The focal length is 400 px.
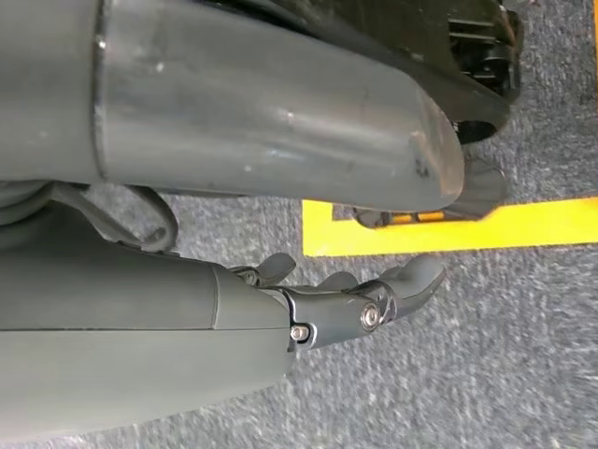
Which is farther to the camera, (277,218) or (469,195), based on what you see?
(277,218)

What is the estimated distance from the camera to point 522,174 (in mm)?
580

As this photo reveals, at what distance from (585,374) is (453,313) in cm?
19.1

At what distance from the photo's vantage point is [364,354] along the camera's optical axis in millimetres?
681

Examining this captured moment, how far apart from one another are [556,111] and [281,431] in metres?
0.716

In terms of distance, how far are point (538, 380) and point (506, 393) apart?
0.161ft

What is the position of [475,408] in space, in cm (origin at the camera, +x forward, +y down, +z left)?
(58.3, 27.9, -26.7)

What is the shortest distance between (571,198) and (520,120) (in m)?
0.140

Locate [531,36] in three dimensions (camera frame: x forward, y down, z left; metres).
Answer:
(0.591, -0.291, -0.358)

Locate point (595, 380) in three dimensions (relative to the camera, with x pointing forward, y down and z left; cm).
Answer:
(50.9, 21.2, -40.4)

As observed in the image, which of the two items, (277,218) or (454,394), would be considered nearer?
(454,394)

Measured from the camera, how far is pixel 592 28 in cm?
54.8

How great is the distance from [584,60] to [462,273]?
35.8cm

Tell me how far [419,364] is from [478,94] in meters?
0.531

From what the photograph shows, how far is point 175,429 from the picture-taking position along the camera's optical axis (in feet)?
2.880

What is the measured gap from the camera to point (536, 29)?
58.8 centimetres

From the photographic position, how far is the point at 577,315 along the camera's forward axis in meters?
0.526

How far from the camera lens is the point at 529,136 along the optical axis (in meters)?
0.580

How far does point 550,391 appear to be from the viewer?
535 millimetres

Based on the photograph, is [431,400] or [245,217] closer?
[431,400]

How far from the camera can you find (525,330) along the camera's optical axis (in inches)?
21.99
